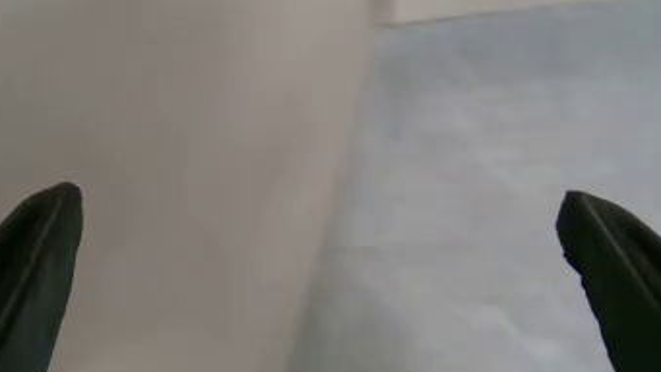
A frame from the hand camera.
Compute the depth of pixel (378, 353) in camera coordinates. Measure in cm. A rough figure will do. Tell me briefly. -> Looks like 69 centimeters.
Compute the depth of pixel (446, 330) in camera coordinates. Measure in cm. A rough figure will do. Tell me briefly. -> Looks like 69 centimeters.
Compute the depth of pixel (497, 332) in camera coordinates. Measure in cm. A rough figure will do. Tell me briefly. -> Looks like 69 centimeters.
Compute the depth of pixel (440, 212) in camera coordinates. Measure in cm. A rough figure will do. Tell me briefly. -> Looks like 70 centimeters.
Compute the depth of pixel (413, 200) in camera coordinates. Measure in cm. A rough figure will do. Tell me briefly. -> Looks like 70 centimeters.
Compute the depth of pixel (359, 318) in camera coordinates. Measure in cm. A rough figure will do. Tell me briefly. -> Looks like 70 centimeters.
